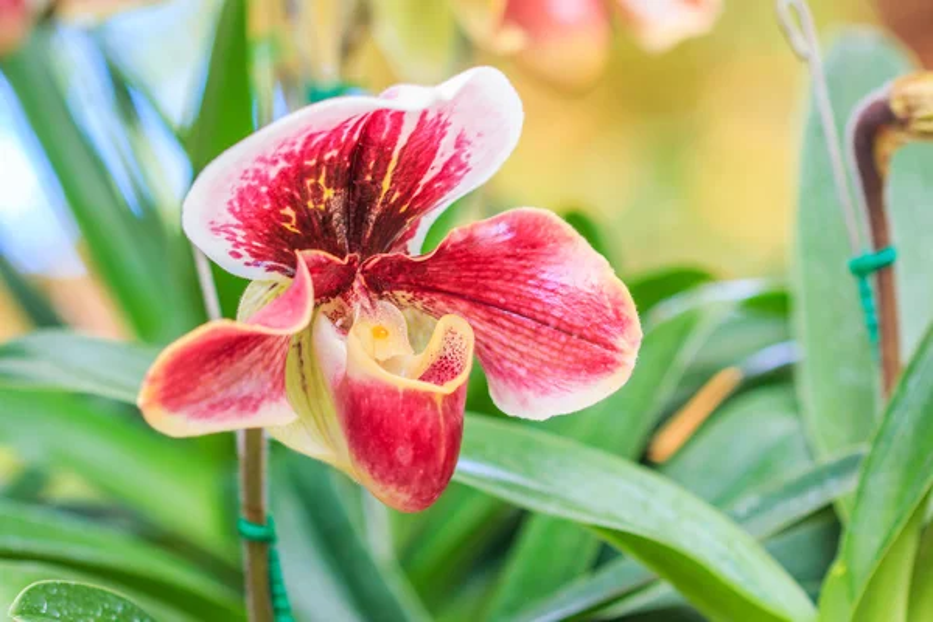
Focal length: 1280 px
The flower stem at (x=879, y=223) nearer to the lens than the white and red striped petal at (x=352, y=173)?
No
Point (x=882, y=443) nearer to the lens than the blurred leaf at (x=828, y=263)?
Yes
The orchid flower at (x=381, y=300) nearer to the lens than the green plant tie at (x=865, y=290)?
Yes
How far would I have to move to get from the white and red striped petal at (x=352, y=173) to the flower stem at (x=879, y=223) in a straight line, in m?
0.142 metres
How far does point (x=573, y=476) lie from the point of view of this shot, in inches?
The camera is 11.7 inches from point (x=573, y=476).
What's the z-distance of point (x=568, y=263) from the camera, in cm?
24.3 centimetres from the camera.
